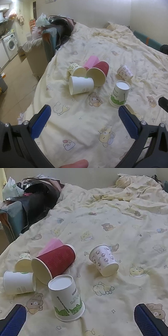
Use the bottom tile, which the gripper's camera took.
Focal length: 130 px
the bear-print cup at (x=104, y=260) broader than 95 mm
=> No
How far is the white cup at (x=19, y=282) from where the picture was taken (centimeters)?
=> Approx. 31 cm
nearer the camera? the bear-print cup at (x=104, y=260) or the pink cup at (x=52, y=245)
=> The bear-print cup
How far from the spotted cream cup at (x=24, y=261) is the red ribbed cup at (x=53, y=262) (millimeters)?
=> Approx. 98 mm
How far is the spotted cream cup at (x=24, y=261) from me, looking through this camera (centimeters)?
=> Approx. 36 cm
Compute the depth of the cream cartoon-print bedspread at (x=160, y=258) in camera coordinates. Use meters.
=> Approx. 0.36 m
